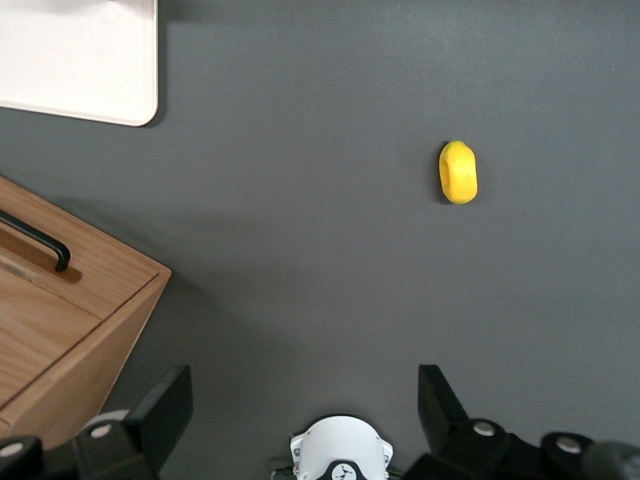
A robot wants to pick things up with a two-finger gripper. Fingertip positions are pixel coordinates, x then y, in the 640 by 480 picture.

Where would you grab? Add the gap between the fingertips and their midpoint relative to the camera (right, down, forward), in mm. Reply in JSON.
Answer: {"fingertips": [[433, 175], [478, 168]], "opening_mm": 60, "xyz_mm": [177, -93, 519]}

